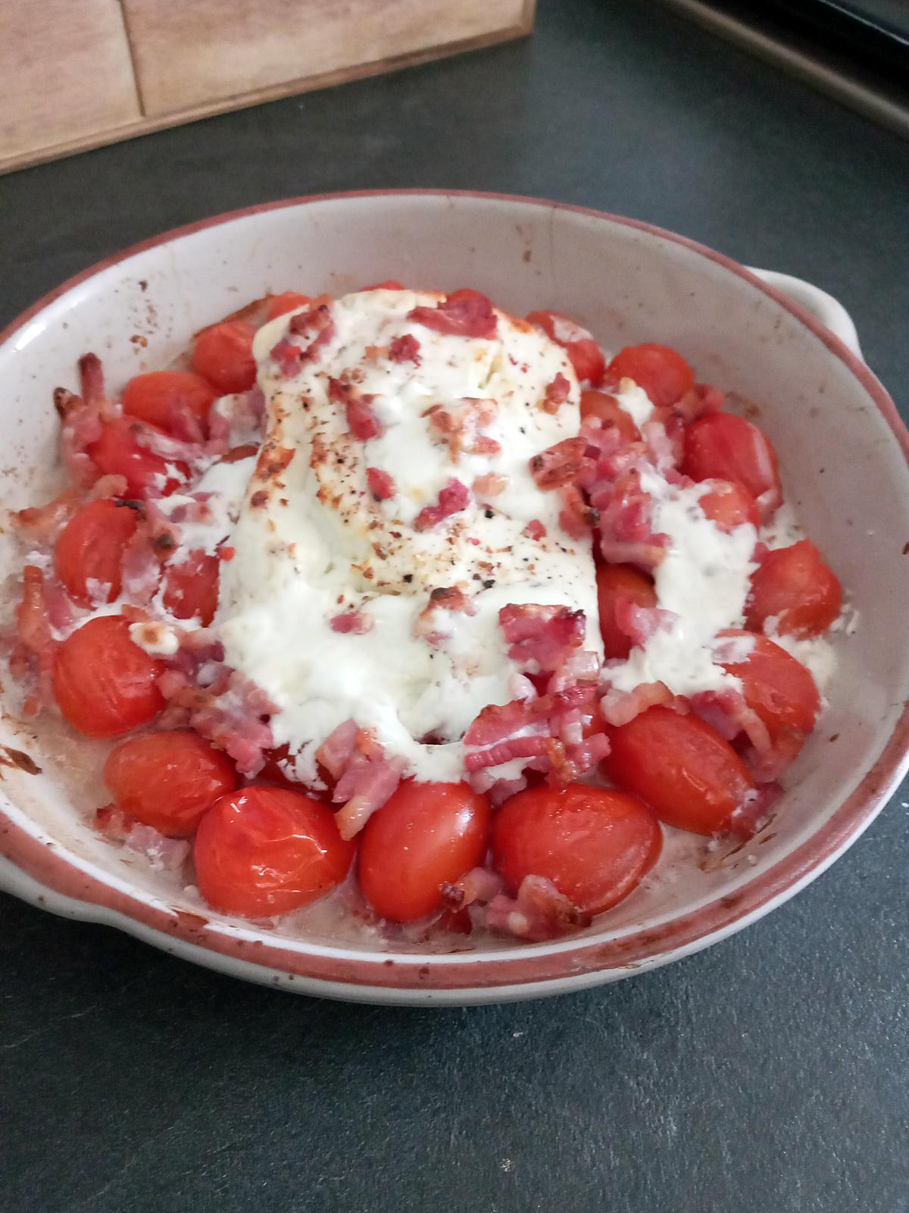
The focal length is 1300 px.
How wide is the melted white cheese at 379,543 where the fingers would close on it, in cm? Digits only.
8.0

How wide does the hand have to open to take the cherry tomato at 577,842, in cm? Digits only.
2.3

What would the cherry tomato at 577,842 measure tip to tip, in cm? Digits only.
3.3

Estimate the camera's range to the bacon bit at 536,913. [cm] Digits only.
25.2

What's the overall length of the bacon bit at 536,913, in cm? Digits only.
2.0

